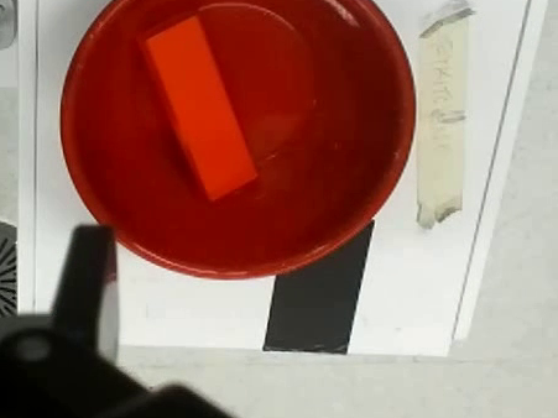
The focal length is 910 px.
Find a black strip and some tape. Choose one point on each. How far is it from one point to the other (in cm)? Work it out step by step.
Black strip: at (323, 302), depth ≈ 49.6 cm
Tape: at (443, 116), depth ≈ 45.9 cm
Offset in the image plane ≈ 11.4 cm
Depth offset = 49.6 - 45.9 = 3.7 cm
Straight-line distance = sqrt(offset in the image plane^2 + depth offset^2) = sqrt(11.4^2 + 3.7^2) = 12.0 cm
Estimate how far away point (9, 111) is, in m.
1.339
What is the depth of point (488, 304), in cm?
152.7
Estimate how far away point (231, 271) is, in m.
0.419
